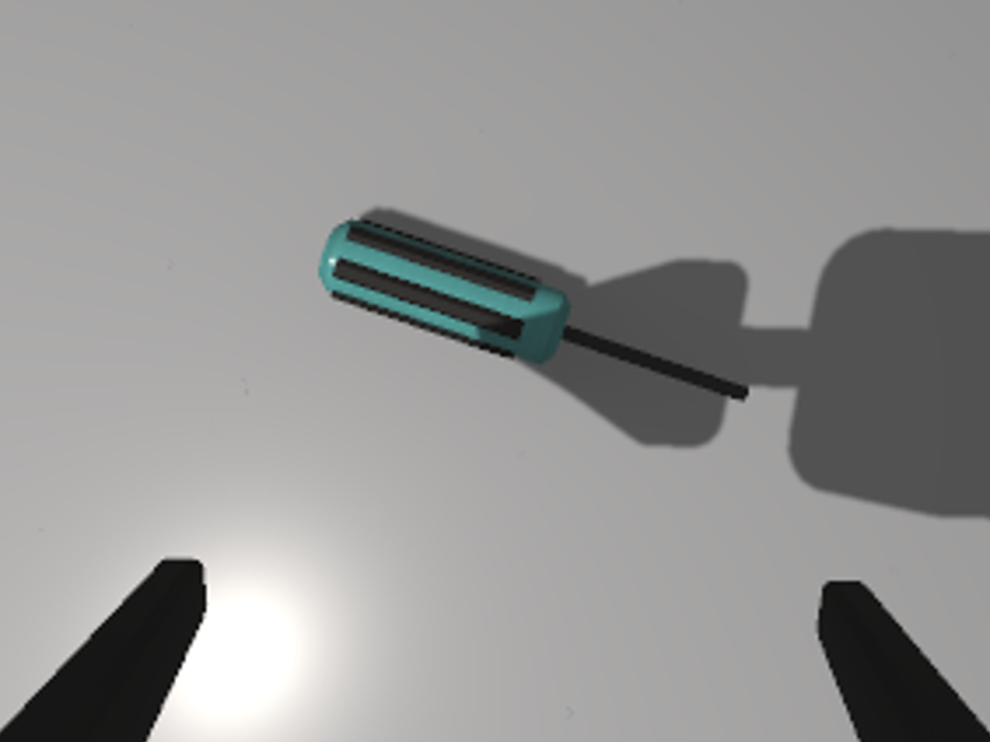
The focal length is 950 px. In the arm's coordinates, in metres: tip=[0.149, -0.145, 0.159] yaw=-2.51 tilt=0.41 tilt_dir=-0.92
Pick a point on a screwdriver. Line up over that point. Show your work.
Screwdriver: pixel (470, 299)
Where the gripper would land: (517, 501)
Gap right in the picture ≈ -0.013 m
Gap up in the picture ≈ 0.053 m
Picture right, in the arm's axes = (cos(yaw), sin(yaw)) = (cos(-2.51), sin(-2.51)) = (-0.807, -0.590)
Picture up, in the arm's axes = (-sin(yaw), cos(yaw)) = (0.590, -0.807)
Move = gap right * picture right + gap up * picture up = -0.013 * (-0.807, -0.590) + 0.053 * (0.590, -0.807) = (0.042, -0.035) m
Goal = tip + move = (0.149, -0.145) + (0.042, -0.035) = (0.191, -0.180) m
Distance to move = sqrt(0.042^2 + (-0.035)^2) = 0.055 m
Lined up before the move (within 0.02 m)? 0.055 >= 0.02, so no
